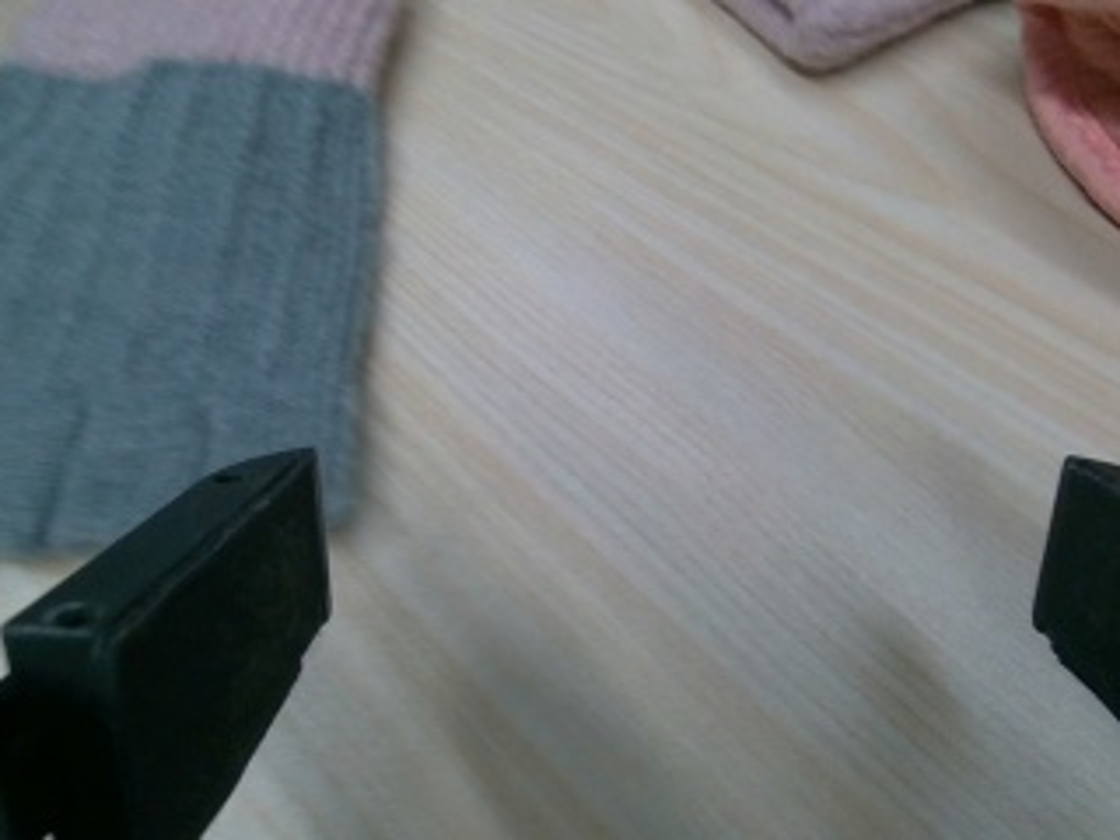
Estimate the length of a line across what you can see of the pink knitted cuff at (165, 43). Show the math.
Actual span ~ 8.4 cm
Edge pixels: (15, 43), (386, 43)
Apparent span = 386 - 15 = 371 px
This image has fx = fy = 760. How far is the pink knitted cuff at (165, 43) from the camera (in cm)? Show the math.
Depth = focal length * actual span / apparent span = 760 * 8.4 / 371 = 17.2 cm
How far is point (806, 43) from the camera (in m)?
0.173
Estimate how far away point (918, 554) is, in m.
0.124
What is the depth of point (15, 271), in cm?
14.4
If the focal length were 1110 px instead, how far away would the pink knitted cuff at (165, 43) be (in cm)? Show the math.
Depth = focal length * actual span / apparent span = 1110 * 8.4 / 371 = 25.1 cm
